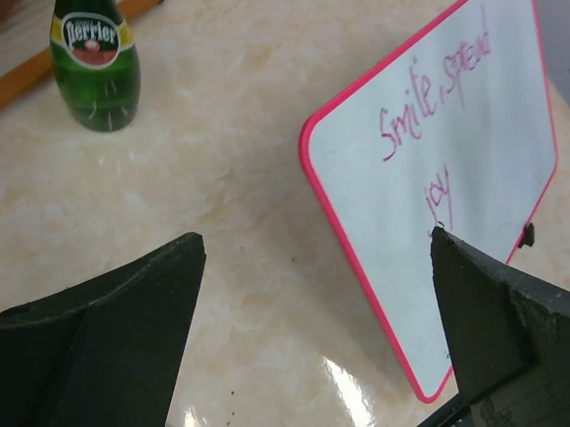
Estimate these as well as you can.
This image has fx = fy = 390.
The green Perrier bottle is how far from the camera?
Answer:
About 28.7 centimetres.
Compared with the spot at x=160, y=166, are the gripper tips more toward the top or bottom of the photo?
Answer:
The gripper tips are closer to the bottom edge than the spot at x=160, y=166.
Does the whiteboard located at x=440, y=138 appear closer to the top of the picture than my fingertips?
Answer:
Yes.
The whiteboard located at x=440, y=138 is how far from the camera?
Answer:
About 33.4 centimetres.
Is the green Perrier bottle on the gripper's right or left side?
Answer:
The answer is left.
